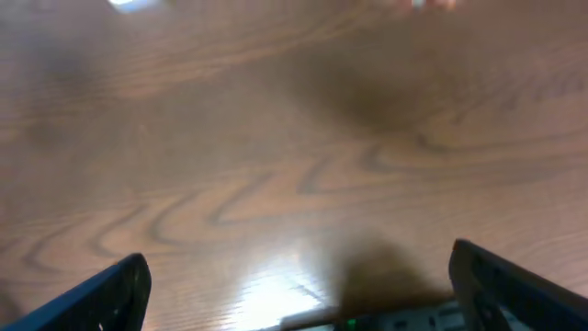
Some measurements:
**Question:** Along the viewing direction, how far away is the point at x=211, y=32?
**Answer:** Roughly 19.2 inches from the viewpoint.

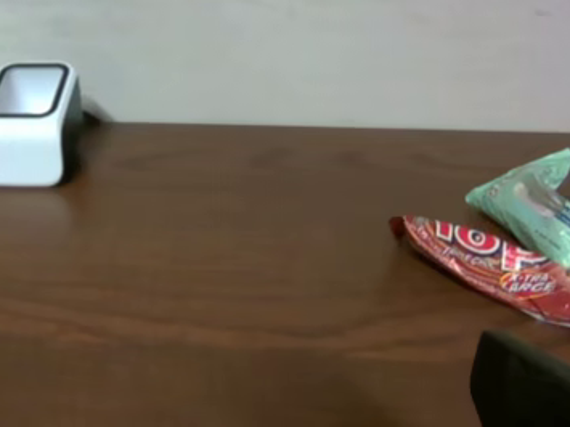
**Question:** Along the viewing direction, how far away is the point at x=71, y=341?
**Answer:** Roughly 12.3 inches from the viewpoint.

